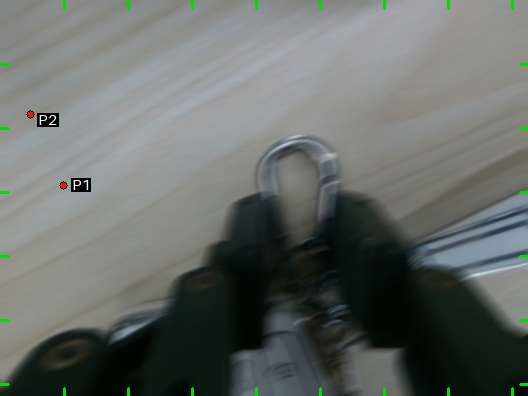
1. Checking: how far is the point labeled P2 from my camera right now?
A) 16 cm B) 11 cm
B
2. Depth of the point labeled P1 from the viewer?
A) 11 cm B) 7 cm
A
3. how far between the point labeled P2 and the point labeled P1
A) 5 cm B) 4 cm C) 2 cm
C
